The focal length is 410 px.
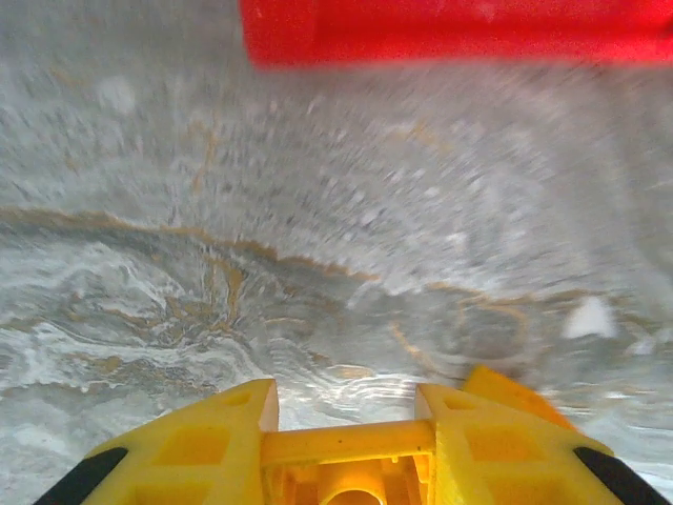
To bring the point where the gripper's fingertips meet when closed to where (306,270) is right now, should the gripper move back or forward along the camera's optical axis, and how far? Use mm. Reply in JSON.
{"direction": "forward", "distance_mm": 44}

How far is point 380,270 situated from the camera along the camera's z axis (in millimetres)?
141

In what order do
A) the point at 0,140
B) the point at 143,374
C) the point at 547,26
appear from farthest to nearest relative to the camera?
the point at 143,374
the point at 0,140
the point at 547,26

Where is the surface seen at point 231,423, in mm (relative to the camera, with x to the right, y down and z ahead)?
(-19, 29, 70)

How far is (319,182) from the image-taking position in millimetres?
131

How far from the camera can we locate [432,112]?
5.17 inches

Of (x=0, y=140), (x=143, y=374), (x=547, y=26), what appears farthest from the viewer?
(x=143, y=374)

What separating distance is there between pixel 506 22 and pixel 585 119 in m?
0.064

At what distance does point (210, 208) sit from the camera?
12.9 cm

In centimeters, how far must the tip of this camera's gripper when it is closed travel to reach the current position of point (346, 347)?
5.2

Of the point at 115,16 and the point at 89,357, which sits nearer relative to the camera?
the point at 115,16

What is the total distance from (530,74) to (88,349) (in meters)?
0.169

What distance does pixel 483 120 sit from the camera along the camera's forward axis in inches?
5.28

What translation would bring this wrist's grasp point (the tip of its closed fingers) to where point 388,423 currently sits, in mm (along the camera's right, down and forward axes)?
(7, -6, -23)

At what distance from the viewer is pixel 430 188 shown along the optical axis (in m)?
0.137

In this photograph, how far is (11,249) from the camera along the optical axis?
123mm

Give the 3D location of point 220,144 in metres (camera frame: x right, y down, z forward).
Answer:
(-0.037, -0.033, 0.125)

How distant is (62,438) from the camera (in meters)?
0.138

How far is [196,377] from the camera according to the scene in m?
0.140

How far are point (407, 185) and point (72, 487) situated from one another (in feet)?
0.371

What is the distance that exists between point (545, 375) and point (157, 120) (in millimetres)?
164

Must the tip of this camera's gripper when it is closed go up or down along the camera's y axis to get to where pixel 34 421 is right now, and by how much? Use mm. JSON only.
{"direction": "down", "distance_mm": 21}

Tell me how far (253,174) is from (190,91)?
1.17 inches

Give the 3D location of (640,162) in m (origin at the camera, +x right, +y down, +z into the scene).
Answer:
(0.107, -0.032, 0.145)

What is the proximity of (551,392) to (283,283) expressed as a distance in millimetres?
115

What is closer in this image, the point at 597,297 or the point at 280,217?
the point at 280,217
